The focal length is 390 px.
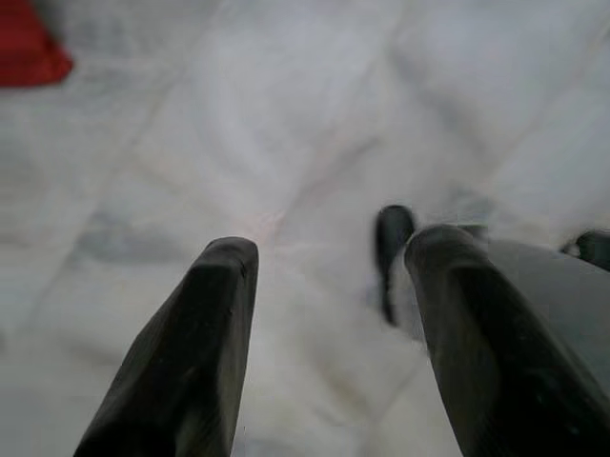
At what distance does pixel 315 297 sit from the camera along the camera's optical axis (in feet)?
2.053

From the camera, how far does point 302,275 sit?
24.63 inches

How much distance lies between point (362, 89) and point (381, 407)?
51.4 cm

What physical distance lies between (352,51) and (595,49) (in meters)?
0.359

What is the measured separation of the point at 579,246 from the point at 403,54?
1.340 ft

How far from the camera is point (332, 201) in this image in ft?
1.999

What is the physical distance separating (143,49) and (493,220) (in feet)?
1.992

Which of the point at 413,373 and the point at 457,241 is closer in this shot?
the point at 457,241

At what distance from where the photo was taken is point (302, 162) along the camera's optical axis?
1.978ft

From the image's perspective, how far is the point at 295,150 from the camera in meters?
0.601

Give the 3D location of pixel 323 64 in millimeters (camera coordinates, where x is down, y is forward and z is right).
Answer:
(-248, 588, 26)

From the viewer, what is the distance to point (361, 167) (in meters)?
0.601

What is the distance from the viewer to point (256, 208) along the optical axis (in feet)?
2.044

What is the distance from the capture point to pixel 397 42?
581 millimetres

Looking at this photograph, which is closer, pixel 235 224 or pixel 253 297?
pixel 253 297

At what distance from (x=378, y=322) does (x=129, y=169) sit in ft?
1.560

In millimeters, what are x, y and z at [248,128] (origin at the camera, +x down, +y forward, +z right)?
(-154, 601, -90)

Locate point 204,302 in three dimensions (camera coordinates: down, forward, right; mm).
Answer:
(13, 66, -17)

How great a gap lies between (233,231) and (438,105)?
37.4 cm

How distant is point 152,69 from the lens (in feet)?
1.977
